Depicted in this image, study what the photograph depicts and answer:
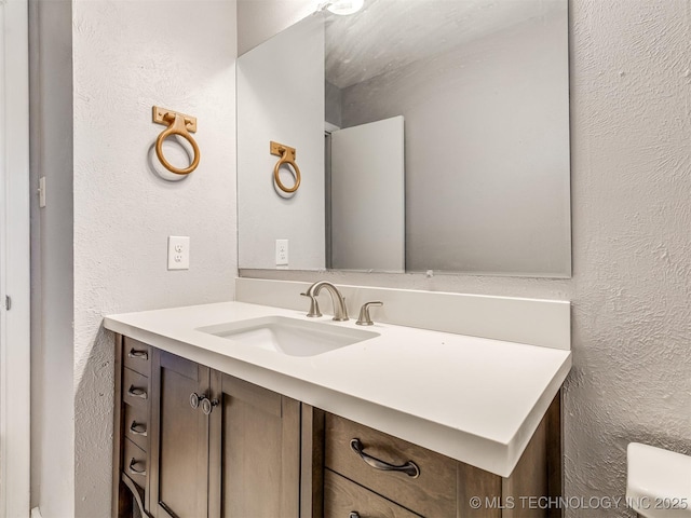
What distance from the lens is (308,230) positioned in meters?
1.36

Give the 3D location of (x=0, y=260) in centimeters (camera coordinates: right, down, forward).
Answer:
(-127, 1, 135)

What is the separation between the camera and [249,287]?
4.80 ft

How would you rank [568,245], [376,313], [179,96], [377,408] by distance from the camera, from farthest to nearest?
[179,96] → [376,313] → [568,245] → [377,408]

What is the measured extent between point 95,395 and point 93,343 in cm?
16

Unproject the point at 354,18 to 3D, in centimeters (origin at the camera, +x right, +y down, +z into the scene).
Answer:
(3, -81, 124)

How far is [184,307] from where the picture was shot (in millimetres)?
1338

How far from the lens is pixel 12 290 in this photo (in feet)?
4.45

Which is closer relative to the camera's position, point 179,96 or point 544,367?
point 544,367

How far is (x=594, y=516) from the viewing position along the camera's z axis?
78 centimetres

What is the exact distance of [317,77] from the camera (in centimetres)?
135

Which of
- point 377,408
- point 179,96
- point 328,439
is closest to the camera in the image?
point 377,408

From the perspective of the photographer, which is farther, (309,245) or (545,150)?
(309,245)

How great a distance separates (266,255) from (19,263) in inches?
35.3

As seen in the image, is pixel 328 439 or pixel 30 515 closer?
pixel 328 439

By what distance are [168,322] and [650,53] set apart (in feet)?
4.23

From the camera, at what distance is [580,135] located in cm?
80

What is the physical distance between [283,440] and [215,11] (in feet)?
5.24

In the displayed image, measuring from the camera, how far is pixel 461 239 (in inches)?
39.4

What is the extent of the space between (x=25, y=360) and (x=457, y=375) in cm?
159

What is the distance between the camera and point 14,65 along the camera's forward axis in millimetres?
1308

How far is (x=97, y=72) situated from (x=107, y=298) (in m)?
0.70

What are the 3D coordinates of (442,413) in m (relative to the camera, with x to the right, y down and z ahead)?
(0.13, 0.20, 0.47)
